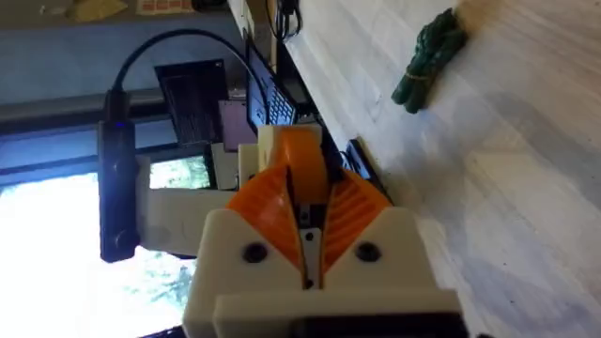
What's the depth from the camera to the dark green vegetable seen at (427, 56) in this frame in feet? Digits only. 1.0
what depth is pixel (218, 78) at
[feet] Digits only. 7.7
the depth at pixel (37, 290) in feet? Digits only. 9.4
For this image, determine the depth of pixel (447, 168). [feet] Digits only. 1.1
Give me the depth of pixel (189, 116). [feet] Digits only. 8.0
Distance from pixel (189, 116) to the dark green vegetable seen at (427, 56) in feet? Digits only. 7.6
